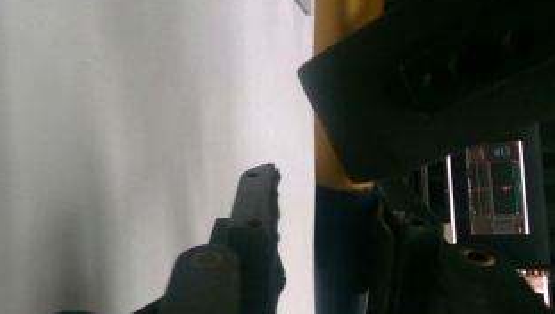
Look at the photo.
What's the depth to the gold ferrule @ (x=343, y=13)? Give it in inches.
2.8 inches.

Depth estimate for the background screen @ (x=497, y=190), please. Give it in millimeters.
1565 millimeters.

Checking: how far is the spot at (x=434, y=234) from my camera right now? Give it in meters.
0.067 meters.

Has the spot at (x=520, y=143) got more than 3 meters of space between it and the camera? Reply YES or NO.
NO.

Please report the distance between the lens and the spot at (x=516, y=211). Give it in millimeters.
1541 millimeters.

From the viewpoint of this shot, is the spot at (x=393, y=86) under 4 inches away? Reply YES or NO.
YES.

